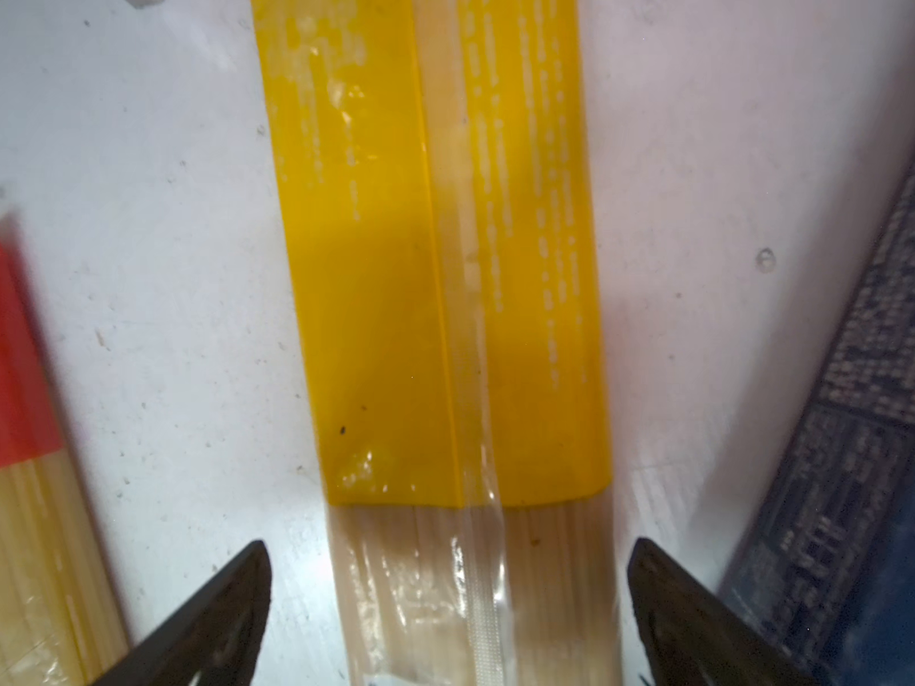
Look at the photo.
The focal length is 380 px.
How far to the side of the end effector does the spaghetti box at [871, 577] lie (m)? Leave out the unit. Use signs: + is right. 0.088
